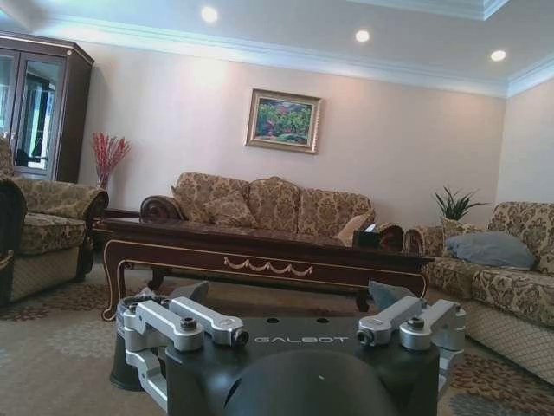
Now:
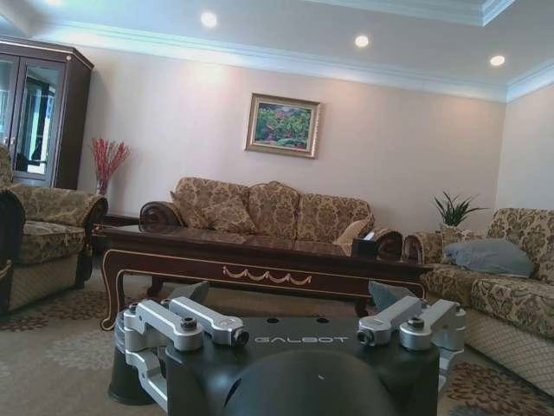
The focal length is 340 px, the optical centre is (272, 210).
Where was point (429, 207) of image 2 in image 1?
[430, 203]
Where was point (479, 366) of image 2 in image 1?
[480, 357]
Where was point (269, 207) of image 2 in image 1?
[270, 202]
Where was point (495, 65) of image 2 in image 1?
[496, 60]
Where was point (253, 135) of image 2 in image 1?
[253, 131]
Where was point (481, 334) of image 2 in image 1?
[482, 326]
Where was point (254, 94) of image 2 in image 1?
[254, 90]
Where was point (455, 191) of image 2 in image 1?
[456, 186]
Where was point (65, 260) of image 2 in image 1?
[66, 252]
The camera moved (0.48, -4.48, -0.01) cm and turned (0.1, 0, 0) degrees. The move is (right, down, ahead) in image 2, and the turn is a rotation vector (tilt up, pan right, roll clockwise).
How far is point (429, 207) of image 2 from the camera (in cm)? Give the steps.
In image 1: (430, 203)
Lens distortion: small
Without the rotation = (430, 203) rotated by (-0.1, 0, 0) degrees = (430, 204)
Shift in y = 204 − 207 = -3 px, too small to triangulate
Depth by eye ≈ 388.7 cm
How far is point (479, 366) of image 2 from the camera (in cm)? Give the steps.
In image 1: (480, 357)
Lens distortion: small
Without the rotation = (480, 357) rotated by (-0.1, 0, 0) degrees = (480, 358)
Shift in y = 358 − 366 = -8 px, too small to triangulate
Depth by eye ≈ 178.8 cm
